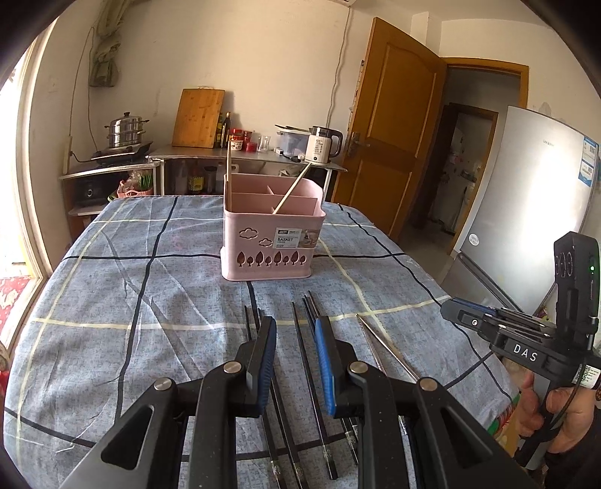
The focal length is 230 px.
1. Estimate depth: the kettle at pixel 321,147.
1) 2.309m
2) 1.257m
2) 1.257m
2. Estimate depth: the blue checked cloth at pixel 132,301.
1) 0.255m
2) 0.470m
1) 0.255m
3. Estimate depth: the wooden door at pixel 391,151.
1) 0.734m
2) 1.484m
2) 1.484m
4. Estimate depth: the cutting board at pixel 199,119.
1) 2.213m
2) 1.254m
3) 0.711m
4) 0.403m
2) 1.254m
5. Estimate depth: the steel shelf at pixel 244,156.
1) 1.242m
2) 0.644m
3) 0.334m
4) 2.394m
1) 1.242m
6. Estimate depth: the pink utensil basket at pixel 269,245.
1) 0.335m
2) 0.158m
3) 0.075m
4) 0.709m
1) 0.335m
